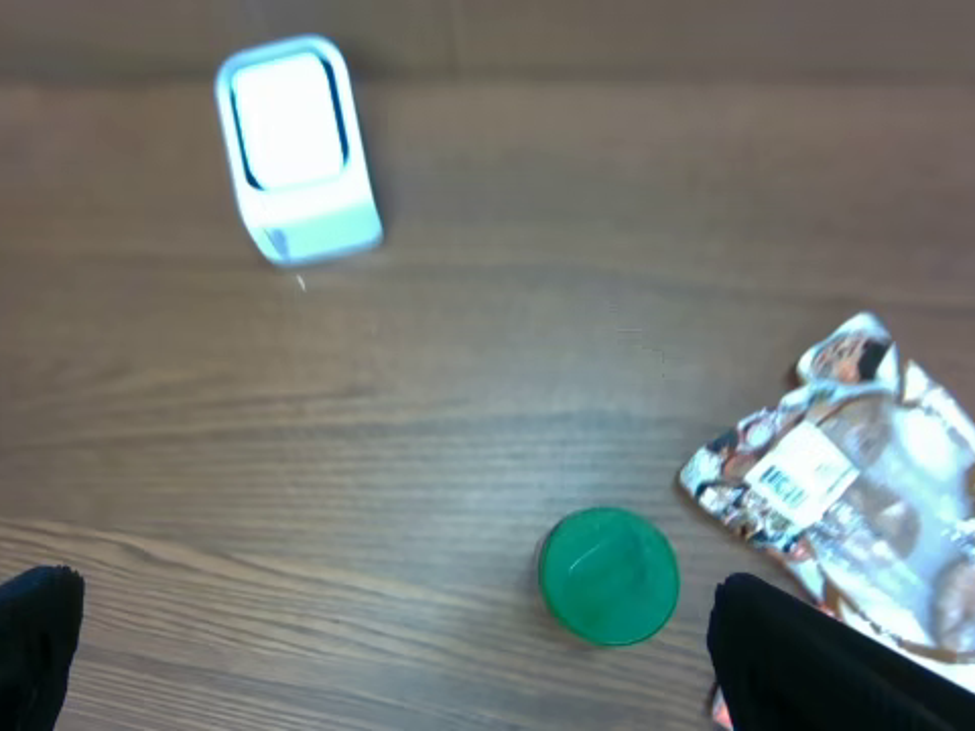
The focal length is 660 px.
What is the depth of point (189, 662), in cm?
42.1
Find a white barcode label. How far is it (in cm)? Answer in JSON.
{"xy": [803, 476], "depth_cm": 35.8}
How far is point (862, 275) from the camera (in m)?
0.418
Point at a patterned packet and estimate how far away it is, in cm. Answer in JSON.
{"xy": [858, 484], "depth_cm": 35.5}
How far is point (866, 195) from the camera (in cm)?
43.2
